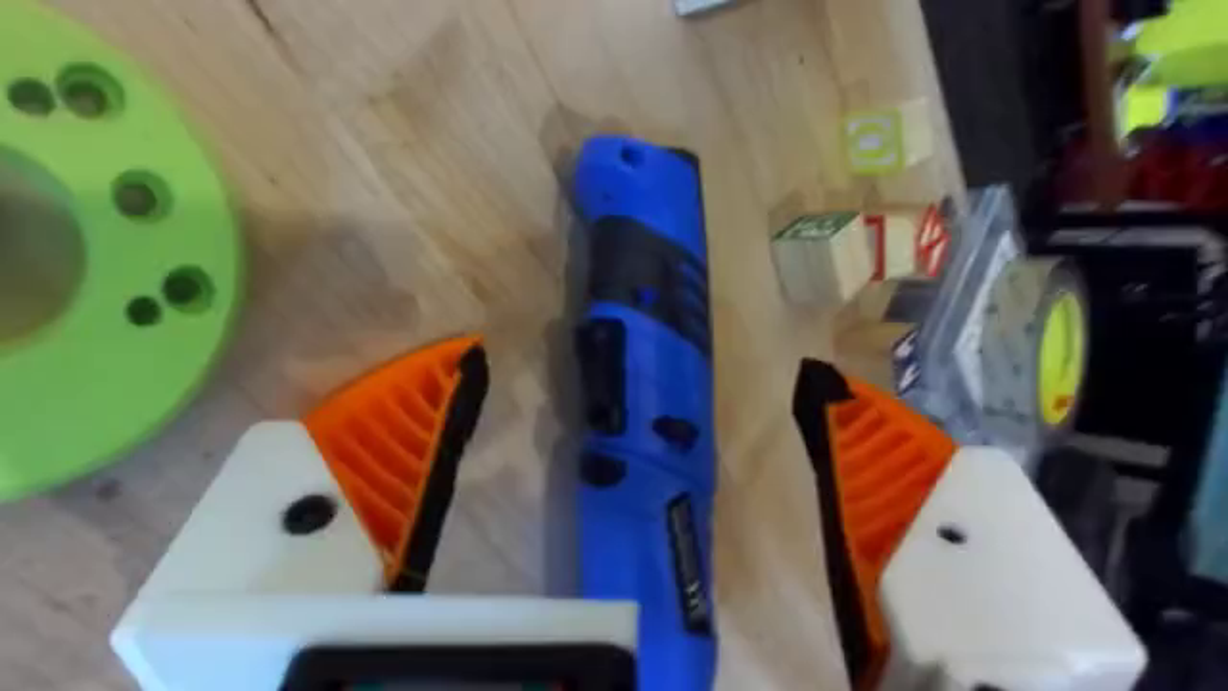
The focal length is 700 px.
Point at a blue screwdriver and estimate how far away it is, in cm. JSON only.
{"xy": [634, 327], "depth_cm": 20.9}
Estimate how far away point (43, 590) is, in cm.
14.3
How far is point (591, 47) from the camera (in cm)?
22.7
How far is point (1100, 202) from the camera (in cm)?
113.1
